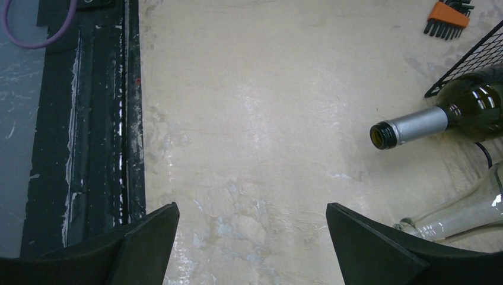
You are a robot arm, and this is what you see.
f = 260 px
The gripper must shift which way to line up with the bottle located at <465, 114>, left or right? Looks like right.
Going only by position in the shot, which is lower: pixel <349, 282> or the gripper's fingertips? In the shot, pixel <349, 282> appears lower than the gripper's fingertips.
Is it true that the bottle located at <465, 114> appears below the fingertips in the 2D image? No.
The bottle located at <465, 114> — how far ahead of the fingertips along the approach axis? Around 0.121m forward.
